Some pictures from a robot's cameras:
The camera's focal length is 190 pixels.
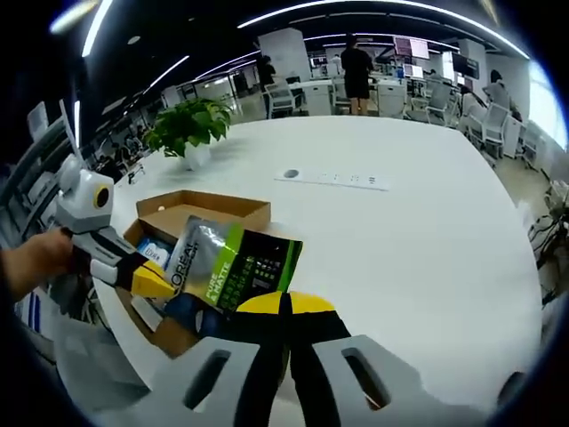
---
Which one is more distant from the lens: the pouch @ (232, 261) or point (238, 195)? point (238, 195)
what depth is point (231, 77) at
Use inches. 183.7
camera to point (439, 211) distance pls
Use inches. 11.5
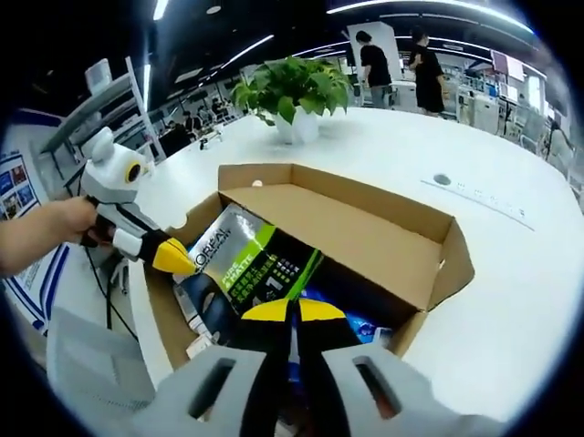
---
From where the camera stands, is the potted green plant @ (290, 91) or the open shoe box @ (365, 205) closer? open shoe box
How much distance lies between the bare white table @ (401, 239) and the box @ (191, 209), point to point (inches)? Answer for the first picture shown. 18.5
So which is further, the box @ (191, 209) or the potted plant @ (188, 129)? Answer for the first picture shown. potted plant
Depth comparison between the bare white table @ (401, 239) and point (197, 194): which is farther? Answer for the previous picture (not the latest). point (197, 194)
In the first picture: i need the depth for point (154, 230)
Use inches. 13.0
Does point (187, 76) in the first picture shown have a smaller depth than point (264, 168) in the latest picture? no
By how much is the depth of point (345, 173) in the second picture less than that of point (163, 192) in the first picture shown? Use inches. 9.5
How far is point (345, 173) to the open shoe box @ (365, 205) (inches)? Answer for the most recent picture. 5.8
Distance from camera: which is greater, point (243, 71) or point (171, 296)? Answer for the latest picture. point (243, 71)
